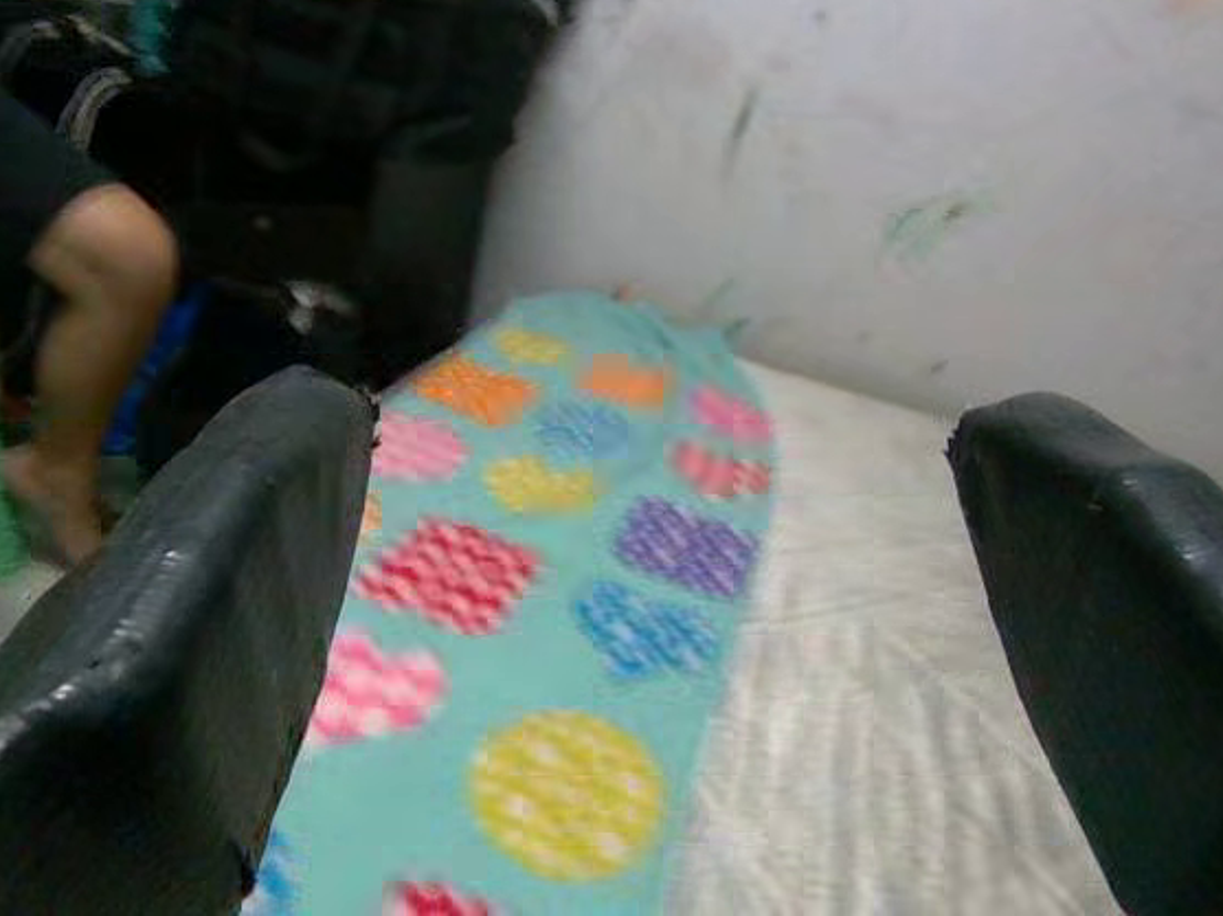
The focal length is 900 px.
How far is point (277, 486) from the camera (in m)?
0.072
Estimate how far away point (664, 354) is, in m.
1.335
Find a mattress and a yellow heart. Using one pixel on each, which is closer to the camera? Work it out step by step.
Mattress: pixel (872, 778), depth ~ 66.3 cm
Yellow heart: pixel (528, 486), depth ~ 93.3 cm
Depths: 66.3 < 93.3
Closer: mattress
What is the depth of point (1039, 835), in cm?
64.5
